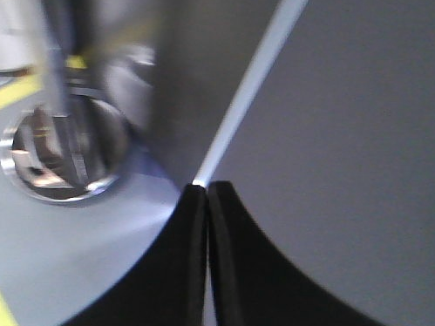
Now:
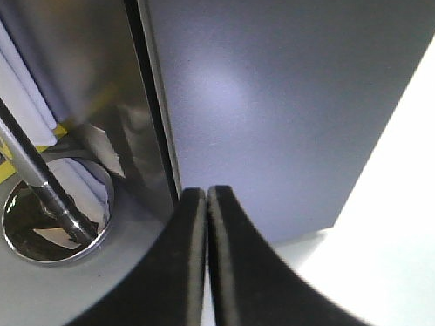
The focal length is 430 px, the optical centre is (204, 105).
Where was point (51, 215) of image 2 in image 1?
[58, 152]
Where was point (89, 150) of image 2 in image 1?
[104, 91]
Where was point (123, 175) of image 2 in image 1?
[143, 129]
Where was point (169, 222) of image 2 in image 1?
on the gripper
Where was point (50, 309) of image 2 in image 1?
[46, 246]
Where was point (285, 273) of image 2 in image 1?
on the gripper
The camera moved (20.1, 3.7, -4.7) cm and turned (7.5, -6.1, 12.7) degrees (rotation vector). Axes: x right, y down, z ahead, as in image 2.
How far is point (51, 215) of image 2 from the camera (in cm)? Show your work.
Same point in image 1: (58, 152)
Lens distortion: small
Without the rotation = (58, 152) rotated by (-7.5, 6.1, -12.7) degrees = (124, 234)
Shift in x = 124 - 51 = 73 px
Pixels from centre = 124 - 204 = -80 px
Depth = (focal length × move right - pixels from centre × move ahead) / shift = (430 × 20.1 - (-80) × (-4.7)) / 73 = (8643 - 376) / 73 = 8267 / 73 = 113.2 cm
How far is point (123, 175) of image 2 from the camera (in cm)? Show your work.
Same point in image 1: (143, 129)
Lens distortion: small
Without the rotation = (143, 129) rotated by (-7.5, 6.1, -12.7) degrees = (201, 193)
Shift in x = 201 - 123 = 78 px
Pixels from centre = 201 - 204 = -3 px
Depth = (focal length × move right - pixels from centre × move ahead) / shift = (430 × 20.1 - (-3) × (-4.7)) / 78 = (8643 - 14.1) / 78 = 8628.9 / 78 = 110.6 cm
